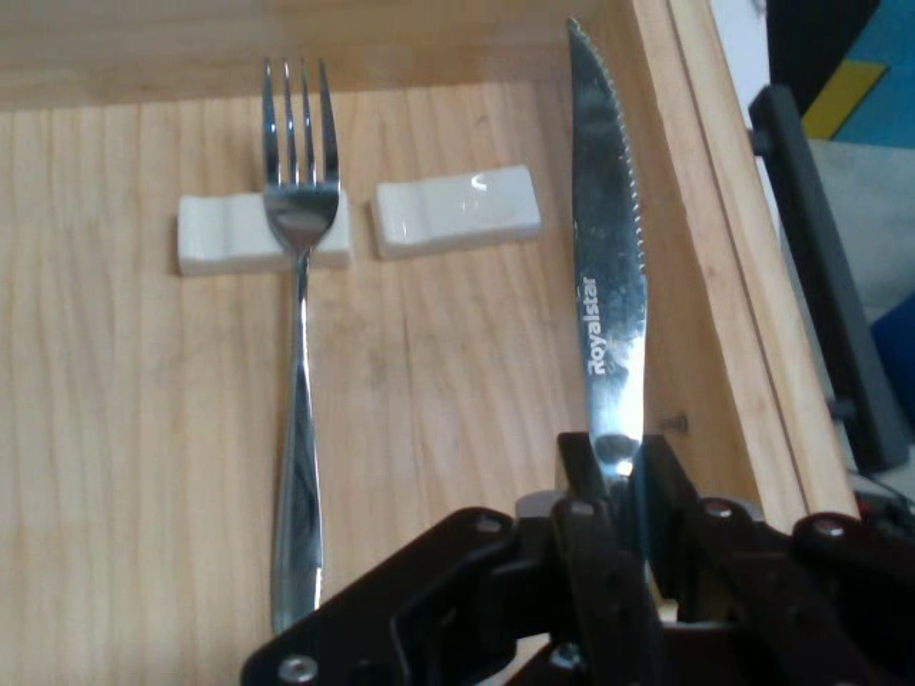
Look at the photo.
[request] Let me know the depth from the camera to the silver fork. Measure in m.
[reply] 0.374 metres
